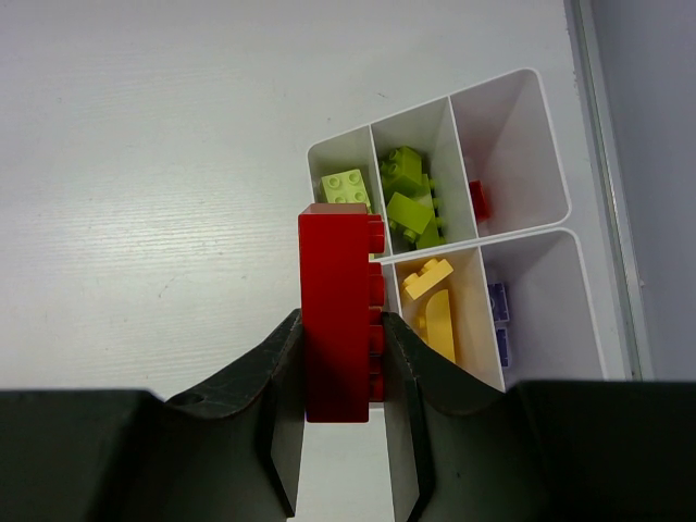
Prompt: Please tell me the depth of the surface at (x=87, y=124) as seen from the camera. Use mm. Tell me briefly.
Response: From the lens, the surface at (x=87, y=124) is about 391 mm away.

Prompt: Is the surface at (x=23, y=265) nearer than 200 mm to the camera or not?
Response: No.

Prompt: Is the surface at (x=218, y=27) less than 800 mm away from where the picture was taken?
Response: Yes.

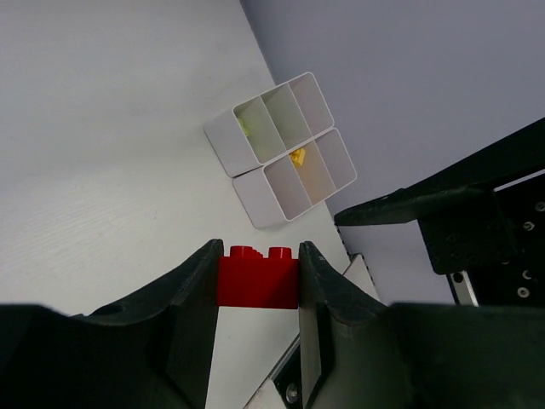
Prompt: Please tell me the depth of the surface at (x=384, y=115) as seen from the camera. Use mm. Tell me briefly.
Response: From the lens, the surface at (x=384, y=115) is about 645 mm away.

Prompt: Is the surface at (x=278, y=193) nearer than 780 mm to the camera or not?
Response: Yes.

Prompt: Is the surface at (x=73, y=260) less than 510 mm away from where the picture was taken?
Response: Yes.

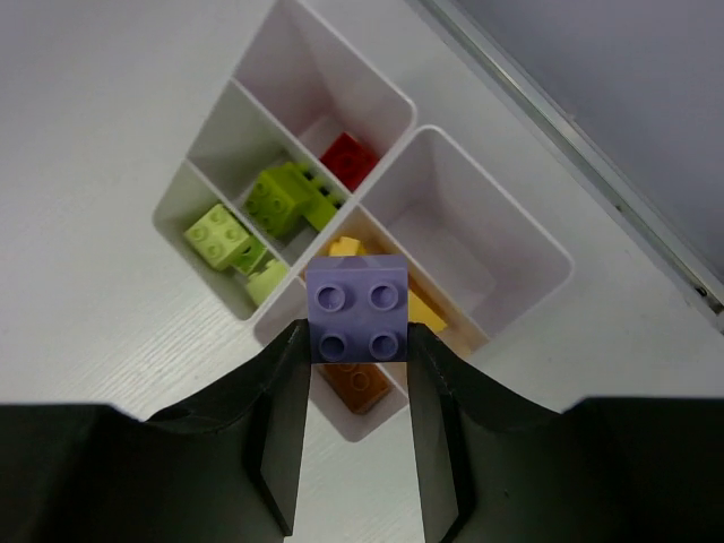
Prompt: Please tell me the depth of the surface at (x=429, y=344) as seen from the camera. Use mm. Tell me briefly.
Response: From the lens, the surface at (x=429, y=344) is about 119 mm away.

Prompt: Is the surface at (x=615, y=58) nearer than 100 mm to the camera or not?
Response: No.

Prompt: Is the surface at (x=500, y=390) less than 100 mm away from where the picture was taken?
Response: Yes.

